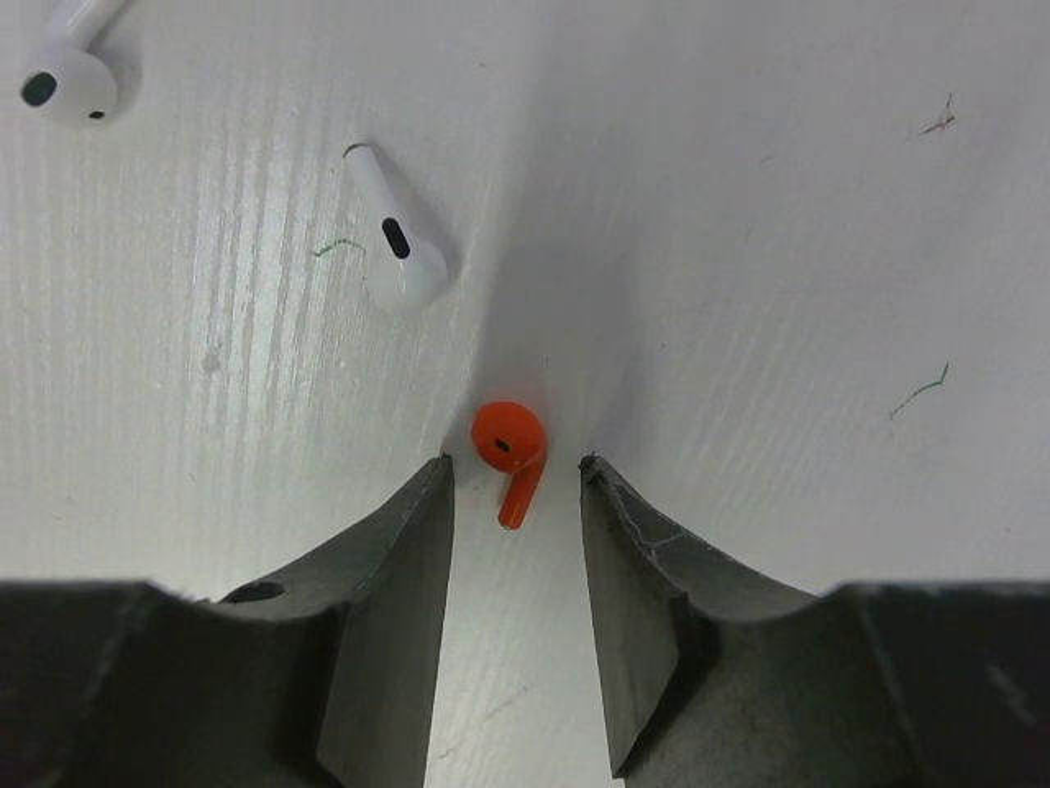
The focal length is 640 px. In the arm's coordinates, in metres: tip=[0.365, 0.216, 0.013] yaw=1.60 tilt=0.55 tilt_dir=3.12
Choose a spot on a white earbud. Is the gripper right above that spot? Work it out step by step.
White earbud: pixel (68, 86)
Going straight down, the gripper lands at: (517, 468)
Gap right in the picture ≈ -0.077 m
Gap up in the picture ≈ 0.079 m
Picture right, in the arm's axes = (cos(yaw), sin(yaw)) = (cos(1.60), sin(1.60)) = (-0.029, 1.000)
Picture up, in the arm's axes = (-sin(yaw), cos(yaw)) = (-1.000, -0.029)
Move = gap right * picture right + gap up * picture up = -0.077 * (-0.029, 1.000) + 0.079 * (-1.000, -0.029) = (-0.077, -0.079) m
New position = tip + move = (0.365, 0.216) + (-0.077, -0.079) = (0.288, 0.137) m
Distance to move = sqrt((-0.077)^2 + (-0.079)^2) = 0.110 m
Lined up (within 0.02 m)? 0.110 >= 0.02, so no
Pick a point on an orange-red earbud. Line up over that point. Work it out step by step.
Orange-red earbud: pixel (509, 435)
Going straight down, the gripper lands at: (517, 468)
Gap right in the picture ≈ -0.002 m
Gap up in the picture ≈ 0.008 m
Picture right, in the arm's axes = (cos(yaw), sin(yaw)) = (cos(1.60), sin(1.60)) = (-0.029, 1.000)
Picture up, in the arm's axes = (-sin(yaw), cos(yaw)) = (-1.000, -0.029)
Move = gap right * picture right + gap up * picture up = -0.002 * (-0.029, 1.000) + 0.008 * (-1.000, -0.029) = (-0.008, -0.002) m
New position = tip + move = (0.365, 0.216) + (-0.008, -0.002) = (0.357, 0.214) m
Distance to move = sqrt((-0.008)^2 + (-0.002)^2) = 0.008 m
Lined up to begin with (within 0.02 m)? 0.008 < 0.02, so yes
